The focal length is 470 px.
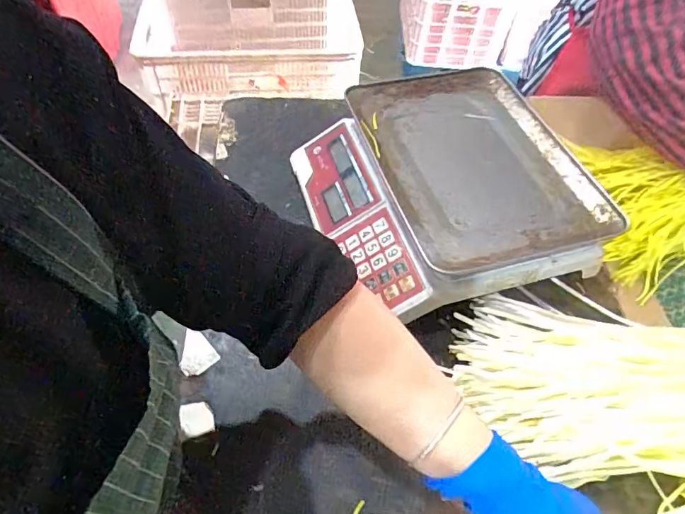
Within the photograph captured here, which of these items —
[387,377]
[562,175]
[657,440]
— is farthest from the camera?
[562,175]

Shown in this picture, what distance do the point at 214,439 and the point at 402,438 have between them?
0.738ft

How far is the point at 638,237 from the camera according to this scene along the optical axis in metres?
0.590

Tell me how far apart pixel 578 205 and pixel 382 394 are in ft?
1.162

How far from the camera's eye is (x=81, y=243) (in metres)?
0.204

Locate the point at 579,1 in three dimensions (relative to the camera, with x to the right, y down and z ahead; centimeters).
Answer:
(41.2, -44.4, 81.0)

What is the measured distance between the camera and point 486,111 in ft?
2.093

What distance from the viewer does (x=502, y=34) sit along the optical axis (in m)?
2.068

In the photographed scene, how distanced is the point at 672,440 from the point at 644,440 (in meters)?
0.027

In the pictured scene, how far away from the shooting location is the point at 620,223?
499 millimetres

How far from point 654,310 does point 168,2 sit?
1.485 m

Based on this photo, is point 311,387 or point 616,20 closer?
point 311,387

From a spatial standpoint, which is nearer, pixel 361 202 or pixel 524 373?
pixel 524 373

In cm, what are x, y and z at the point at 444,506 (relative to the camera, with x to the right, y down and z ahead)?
(9.5, 23.1, 43.2)

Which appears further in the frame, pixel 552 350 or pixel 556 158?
pixel 556 158

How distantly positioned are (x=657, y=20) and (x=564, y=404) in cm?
46.7

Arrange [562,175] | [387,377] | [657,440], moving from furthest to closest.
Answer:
[562,175]
[657,440]
[387,377]

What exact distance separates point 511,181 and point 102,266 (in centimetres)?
48.1

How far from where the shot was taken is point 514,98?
2.116ft

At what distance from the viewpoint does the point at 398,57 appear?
2.207m

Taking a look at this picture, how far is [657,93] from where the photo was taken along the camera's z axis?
22.48 inches

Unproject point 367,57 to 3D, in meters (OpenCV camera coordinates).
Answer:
(0.135, -1.069, 2.499)

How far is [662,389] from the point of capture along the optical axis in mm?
450
